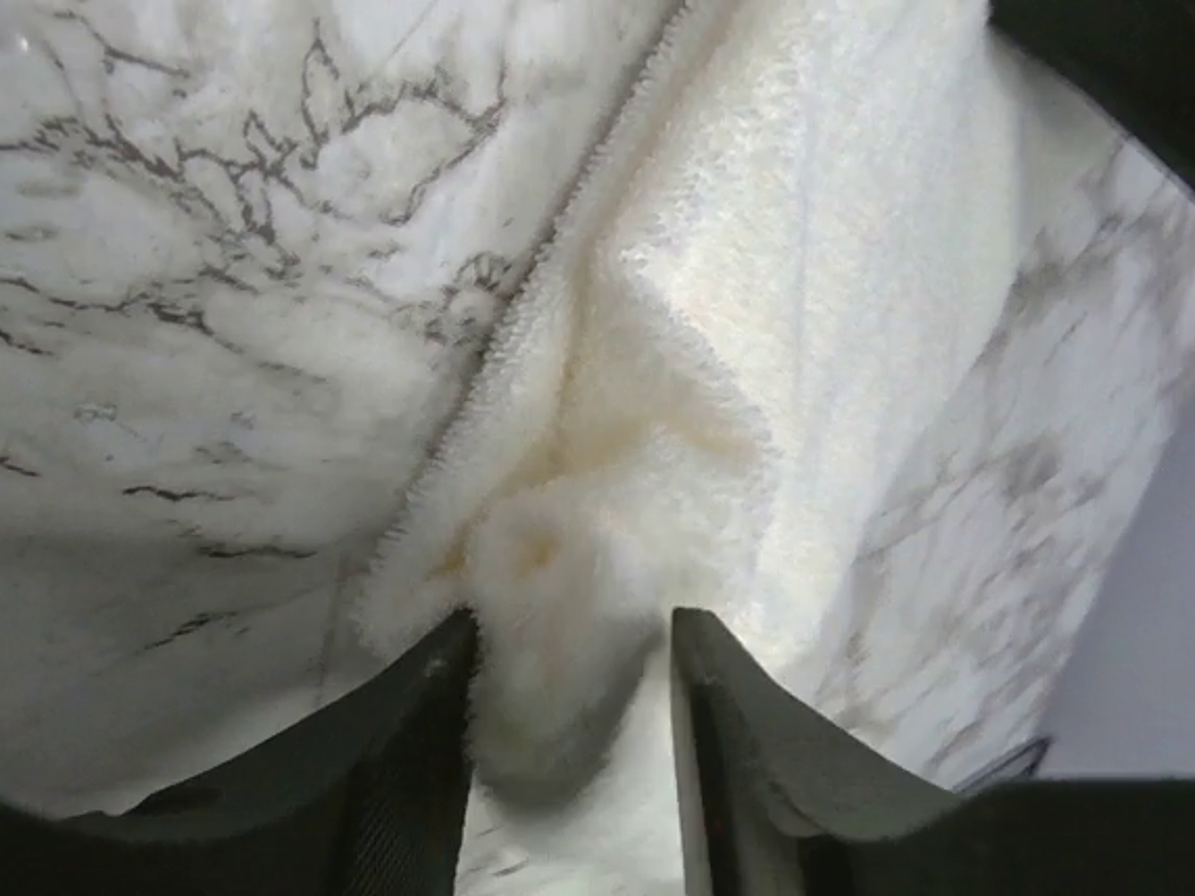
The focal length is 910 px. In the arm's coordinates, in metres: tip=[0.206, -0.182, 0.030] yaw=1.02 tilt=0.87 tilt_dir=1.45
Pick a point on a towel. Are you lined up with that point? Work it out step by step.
Towel: at (840, 157)
Where the gripper would land if lowered vertically: (573, 625)
Offset right in the picture: about 0.073 m
Offset up in the picture: about 0.063 m
Picture right, in the arm's axes = (cos(yaw), sin(yaw)) = (cos(1.02), sin(1.02)) = (0.523, 0.852)
Picture up, in the arm's axes = (-sin(yaw), cos(yaw)) = (-0.852, 0.523)
Move = offset right * picture right + offset up * picture up = 0.073 * (0.523, 0.852) + 0.063 * (-0.852, 0.523) = (-0.015, 0.095) m
Goal = tip + move = (0.206, -0.182) + (-0.015, 0.095) = (0.191, -0.087) m
Distance to move = sqrt((-0.015)^2 + 0.095^2) = 0.096 m
Lined up (within 0.02 m)? 0.096 >= 0.02, so no
